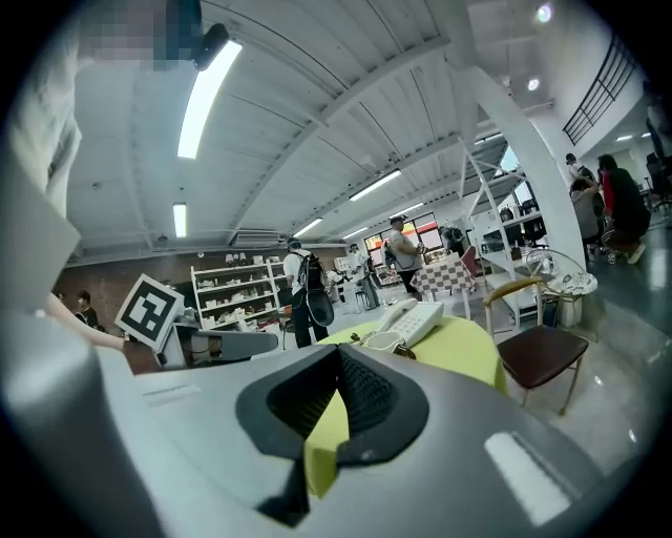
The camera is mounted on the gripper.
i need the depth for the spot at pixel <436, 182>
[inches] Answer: Around 139.1 in.
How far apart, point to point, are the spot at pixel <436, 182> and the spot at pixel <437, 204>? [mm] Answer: Around 763 mm.
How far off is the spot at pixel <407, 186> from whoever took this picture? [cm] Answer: Around 365.2 cm.
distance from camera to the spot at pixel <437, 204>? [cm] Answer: Around 409.3 cm.
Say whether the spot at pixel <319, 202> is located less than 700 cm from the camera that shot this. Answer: Yep.
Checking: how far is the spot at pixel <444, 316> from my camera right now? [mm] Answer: Around 467 mm.
